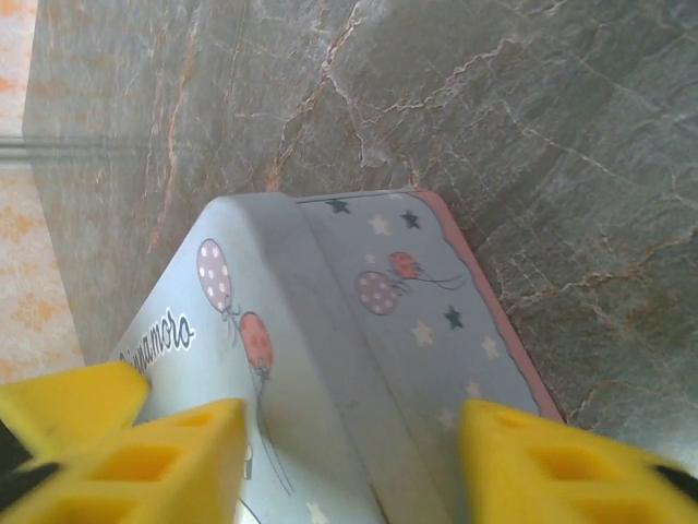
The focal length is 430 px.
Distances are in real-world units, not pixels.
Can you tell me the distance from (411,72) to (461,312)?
8.0 cm

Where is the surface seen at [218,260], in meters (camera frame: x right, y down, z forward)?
(-0.030, 0.000, 0.095)

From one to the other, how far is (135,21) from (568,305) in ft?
1.033

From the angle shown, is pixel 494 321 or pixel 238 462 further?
pixel 494 321

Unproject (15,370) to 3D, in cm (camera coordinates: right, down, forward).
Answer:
(-48.0, 15.9, 60.0)

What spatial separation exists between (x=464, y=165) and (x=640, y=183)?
0.157 feet

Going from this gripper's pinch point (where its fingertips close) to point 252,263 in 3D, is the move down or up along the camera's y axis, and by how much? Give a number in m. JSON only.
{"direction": "up", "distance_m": 0.034}

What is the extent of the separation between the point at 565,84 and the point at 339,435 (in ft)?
0.329

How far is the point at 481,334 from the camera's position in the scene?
0.382 ft

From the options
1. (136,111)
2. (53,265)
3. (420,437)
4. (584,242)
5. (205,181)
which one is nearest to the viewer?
(420,437)

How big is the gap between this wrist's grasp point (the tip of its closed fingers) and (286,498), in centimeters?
2.3

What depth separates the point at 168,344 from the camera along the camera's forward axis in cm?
12.4

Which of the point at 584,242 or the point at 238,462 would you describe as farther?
the point at 584,242

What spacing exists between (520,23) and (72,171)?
0.498 m

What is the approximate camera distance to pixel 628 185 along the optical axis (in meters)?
0.102

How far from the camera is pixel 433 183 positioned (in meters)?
0.141

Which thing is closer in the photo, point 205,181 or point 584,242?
point 584,242

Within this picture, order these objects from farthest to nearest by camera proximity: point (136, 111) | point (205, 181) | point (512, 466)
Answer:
1. point (136, 111)
2. point (205, 181)
3. point (512, 466)

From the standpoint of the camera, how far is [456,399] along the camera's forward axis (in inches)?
3.90

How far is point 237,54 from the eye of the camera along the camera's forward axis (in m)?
0.207

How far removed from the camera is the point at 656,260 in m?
0.101

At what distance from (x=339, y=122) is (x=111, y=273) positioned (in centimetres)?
35.4

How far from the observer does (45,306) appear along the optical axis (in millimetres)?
645

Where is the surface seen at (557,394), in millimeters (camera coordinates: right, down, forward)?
(59, 40, 123)

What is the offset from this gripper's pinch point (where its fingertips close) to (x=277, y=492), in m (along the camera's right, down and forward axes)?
(-0.018, 0.018, 0.003)

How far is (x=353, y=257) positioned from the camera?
0.100 metres

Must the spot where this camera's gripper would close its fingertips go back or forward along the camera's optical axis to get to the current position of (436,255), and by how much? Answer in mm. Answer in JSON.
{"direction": "forward", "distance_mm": 27}
